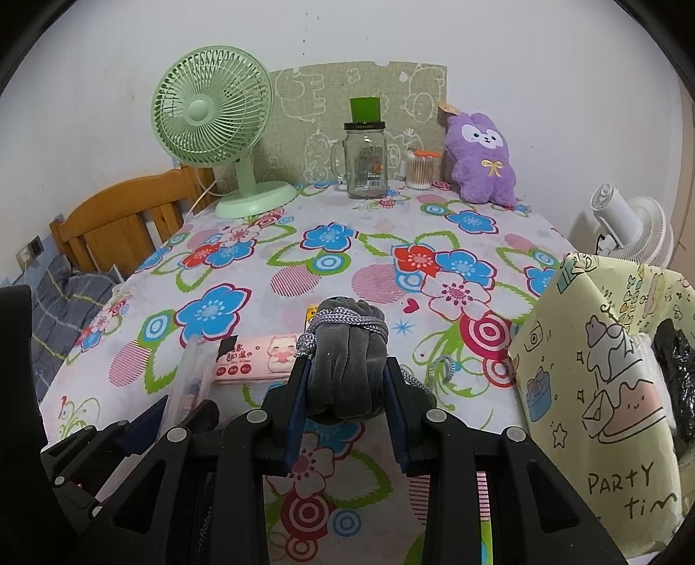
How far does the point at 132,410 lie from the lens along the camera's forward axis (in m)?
0.155

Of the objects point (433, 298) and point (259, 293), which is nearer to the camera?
point (433, 298)

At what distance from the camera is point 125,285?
1.009ft

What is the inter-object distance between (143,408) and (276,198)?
0.413 metres

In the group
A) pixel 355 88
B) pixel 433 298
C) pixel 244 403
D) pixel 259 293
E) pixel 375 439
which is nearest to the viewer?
pixel 375 439

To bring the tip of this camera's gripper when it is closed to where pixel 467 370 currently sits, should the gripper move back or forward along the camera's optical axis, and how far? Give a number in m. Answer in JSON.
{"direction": "forward", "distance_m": 0.046}

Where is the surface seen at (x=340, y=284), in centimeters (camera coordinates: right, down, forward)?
(-0.5, -1.4, 26.4)

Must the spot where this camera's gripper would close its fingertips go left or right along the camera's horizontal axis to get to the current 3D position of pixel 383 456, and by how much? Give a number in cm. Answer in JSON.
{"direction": "right", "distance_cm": 2.1}

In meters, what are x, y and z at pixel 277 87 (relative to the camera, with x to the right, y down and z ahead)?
(-0.147, -0.458, 0.435)

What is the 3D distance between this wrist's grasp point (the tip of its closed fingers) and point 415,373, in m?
0.070

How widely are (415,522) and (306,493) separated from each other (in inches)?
2.45

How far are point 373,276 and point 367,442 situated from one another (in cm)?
16.7

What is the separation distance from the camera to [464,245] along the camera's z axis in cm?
31.1

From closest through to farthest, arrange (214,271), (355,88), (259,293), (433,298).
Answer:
(433,298) < (259,293) < (214,271) < (355,88)

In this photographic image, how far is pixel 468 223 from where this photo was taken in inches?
14.31

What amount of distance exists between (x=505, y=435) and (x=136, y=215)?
3.000 feet

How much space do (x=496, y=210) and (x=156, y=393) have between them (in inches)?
21.31

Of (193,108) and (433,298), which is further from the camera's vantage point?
(193,108)

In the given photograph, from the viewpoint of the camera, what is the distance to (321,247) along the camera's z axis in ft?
1.075

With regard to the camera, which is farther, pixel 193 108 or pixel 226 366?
pixel 193 108

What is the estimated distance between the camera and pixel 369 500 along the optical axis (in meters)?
0.114

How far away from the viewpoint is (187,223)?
0.470 metres

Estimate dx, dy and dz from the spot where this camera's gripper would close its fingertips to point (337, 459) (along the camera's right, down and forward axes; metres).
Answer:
(-0.006, 0.057, 0.006)

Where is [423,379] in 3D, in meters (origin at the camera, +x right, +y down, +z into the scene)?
(0.054, 0.056, 0.174)

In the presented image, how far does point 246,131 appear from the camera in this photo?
339 mm

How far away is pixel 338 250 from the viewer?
0.318 m

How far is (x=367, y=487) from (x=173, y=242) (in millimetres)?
472
